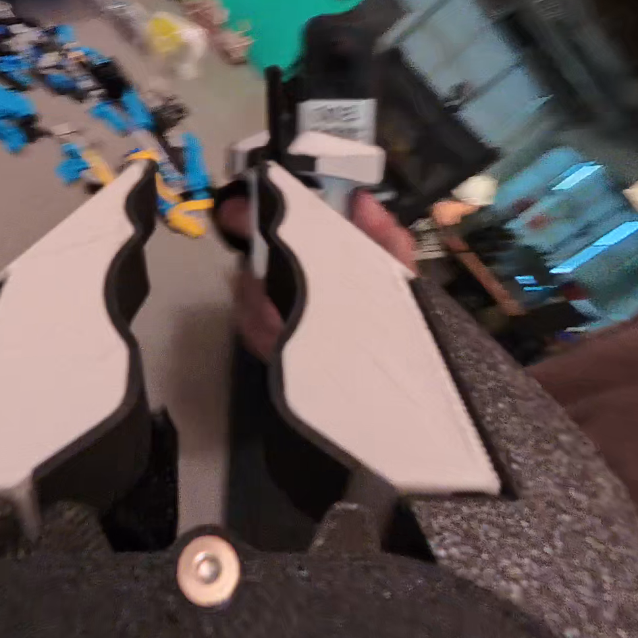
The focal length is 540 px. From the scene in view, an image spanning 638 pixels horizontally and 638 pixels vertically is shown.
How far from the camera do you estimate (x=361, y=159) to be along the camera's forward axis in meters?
0.21

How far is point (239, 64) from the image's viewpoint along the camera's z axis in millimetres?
1169

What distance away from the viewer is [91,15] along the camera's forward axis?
53.5 centimetres

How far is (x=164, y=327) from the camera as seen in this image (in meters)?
0.32

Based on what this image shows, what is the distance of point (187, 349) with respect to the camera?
1.090 ft

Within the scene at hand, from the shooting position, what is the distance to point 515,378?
0.09 meters

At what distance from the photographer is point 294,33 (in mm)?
1307

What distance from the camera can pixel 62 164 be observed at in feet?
1.03

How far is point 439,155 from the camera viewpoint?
4.829 feet
